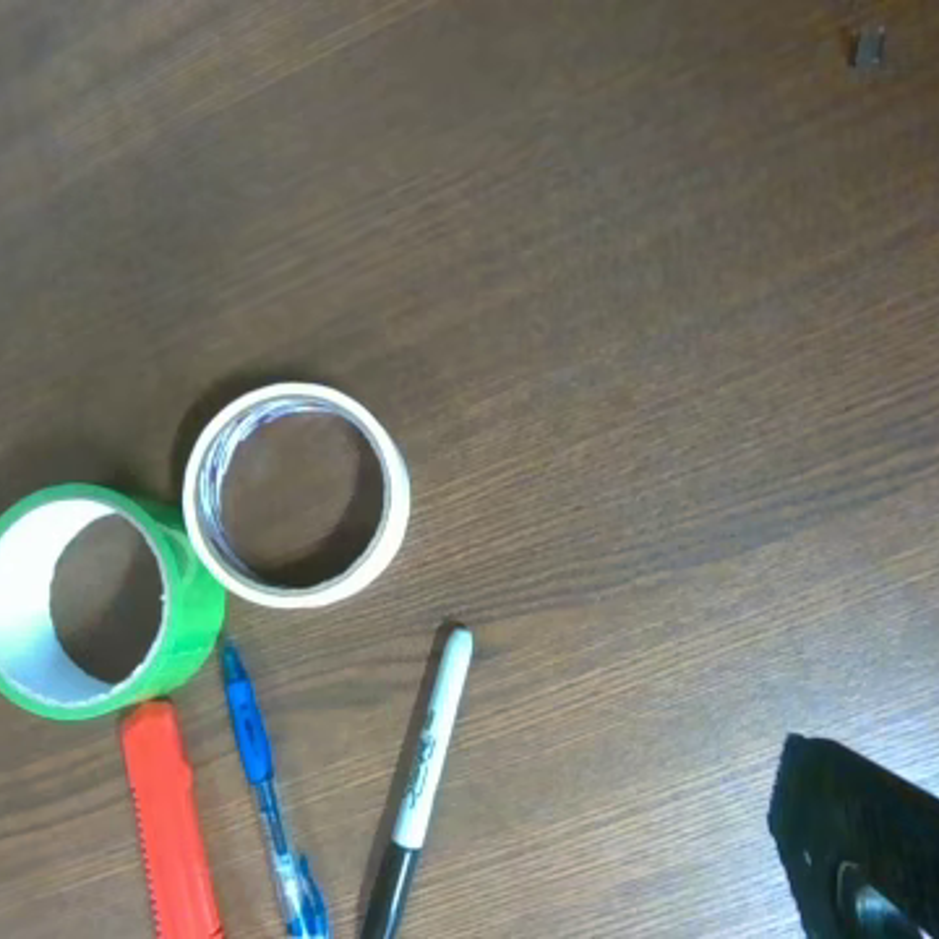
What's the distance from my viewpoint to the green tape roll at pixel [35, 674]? About 338 mm
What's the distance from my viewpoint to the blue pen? About 340 mm
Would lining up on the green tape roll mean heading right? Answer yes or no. No
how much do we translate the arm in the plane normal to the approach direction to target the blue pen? Left 36 mm; down 216 mm
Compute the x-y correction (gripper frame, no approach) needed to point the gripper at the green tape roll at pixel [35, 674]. Left 139 mm; down 145 mm
